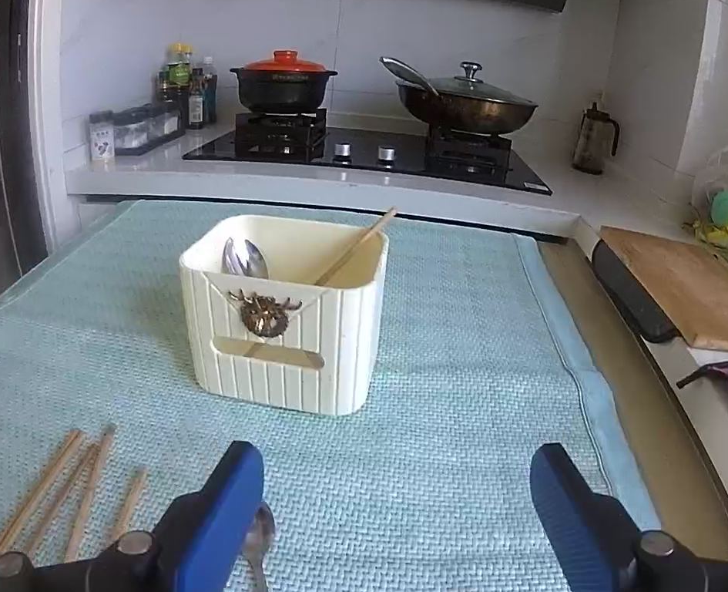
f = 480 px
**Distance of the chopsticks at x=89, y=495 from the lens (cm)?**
29.1 centimeters.

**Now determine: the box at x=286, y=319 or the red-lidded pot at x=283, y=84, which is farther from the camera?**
The red-lidded pot.

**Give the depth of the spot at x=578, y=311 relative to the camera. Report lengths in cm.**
59.6 centimeters.

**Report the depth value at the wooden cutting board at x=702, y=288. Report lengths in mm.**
506 millimeters.

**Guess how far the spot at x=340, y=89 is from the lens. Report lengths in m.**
1.268 meters.

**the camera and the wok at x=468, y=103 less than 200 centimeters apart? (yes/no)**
Yes.

